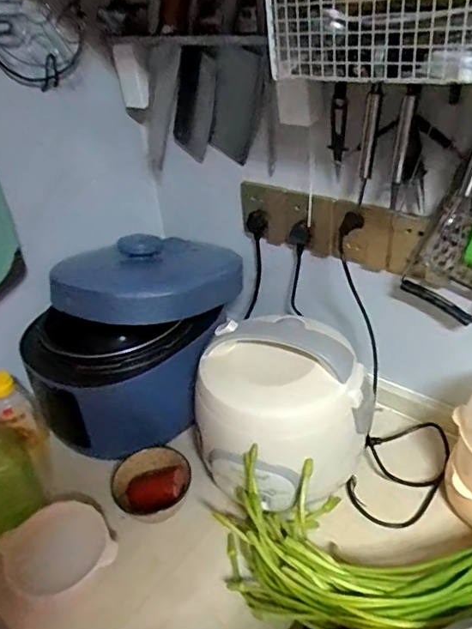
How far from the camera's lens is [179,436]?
814 millimetres

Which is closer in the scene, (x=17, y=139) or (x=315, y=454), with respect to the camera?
(x=315, y=454)

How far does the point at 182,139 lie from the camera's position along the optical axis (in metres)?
0.808

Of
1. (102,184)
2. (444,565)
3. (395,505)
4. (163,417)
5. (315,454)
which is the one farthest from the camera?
(102,184)

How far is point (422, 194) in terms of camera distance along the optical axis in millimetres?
631

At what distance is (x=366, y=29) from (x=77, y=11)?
0.430 m

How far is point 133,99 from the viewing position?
797mm

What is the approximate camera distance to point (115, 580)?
2.168 feet

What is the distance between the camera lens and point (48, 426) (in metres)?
0.833

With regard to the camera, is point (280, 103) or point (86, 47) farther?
point (86, 47)

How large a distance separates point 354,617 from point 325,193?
50.9cm

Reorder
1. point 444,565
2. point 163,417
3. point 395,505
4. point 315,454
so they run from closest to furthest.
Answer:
point 444,565
point 315,454
point 395,505
point 163,417

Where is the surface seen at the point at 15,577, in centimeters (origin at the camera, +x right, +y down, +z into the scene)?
(-26.8, 31.9, 62.3)

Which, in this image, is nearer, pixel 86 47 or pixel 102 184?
pixel 86 47

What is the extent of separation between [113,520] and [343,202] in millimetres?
556

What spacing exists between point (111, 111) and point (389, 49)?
552 mm

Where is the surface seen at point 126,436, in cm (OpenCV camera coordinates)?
(-16.6, 18.4, 77.4)

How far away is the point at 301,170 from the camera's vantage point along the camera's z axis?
28.37 inches

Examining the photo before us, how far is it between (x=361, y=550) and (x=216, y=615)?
201 mm

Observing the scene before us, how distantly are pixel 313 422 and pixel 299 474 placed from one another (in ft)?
0.217

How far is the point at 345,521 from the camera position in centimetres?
69.6

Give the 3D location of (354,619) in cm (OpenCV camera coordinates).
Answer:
(11.9, 30.4, 52.2)

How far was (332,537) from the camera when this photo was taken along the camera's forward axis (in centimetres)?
68.0
